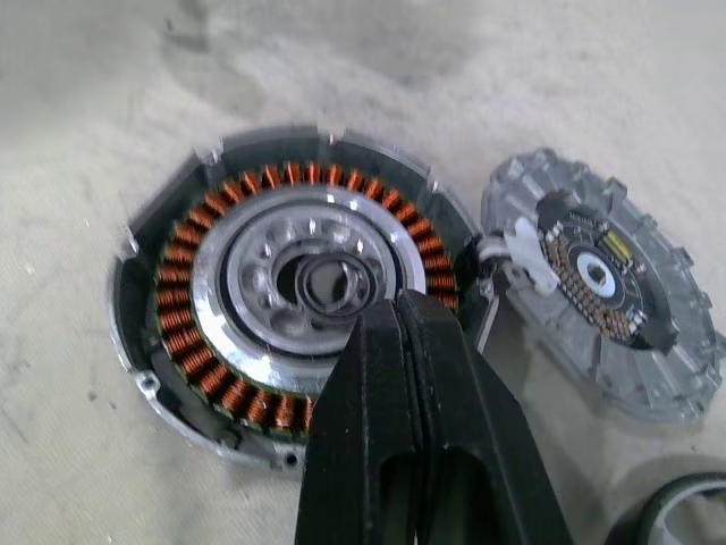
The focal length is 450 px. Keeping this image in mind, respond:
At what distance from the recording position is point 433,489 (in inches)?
2.37

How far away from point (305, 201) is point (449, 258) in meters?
0.044

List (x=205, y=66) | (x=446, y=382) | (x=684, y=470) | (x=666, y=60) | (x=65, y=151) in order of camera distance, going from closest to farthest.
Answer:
(x=446, y=382) < (x=684, y=470) < (x=65, y=151) < (x=205, y=66) < (x=666, y=60)

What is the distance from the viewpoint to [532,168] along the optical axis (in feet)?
0.489

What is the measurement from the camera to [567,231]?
0.149m

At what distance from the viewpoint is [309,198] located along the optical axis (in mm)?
128

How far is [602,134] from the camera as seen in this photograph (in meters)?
0.196

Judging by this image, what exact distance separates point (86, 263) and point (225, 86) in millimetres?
88

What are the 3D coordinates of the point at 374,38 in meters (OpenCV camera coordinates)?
(0.008, -0.109, 0.204)

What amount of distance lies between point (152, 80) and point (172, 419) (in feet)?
0.460

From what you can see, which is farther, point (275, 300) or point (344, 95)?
point (344, 95)

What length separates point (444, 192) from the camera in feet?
0.428

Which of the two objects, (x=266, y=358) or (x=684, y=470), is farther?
(x=684, y=470)

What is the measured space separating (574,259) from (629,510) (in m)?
0.073

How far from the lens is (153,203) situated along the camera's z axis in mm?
114

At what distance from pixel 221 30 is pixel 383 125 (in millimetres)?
85

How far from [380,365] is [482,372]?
16 mm

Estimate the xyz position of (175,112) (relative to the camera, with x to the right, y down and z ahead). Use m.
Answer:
(-0.069, -0.060, 0.166)

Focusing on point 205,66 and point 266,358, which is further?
point 205,66

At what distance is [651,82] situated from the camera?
0.219 meters

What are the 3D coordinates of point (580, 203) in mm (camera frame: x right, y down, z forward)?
(78, -25, 156)

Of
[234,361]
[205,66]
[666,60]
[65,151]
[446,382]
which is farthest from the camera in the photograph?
[666,60]

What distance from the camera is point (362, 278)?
0.385 feet
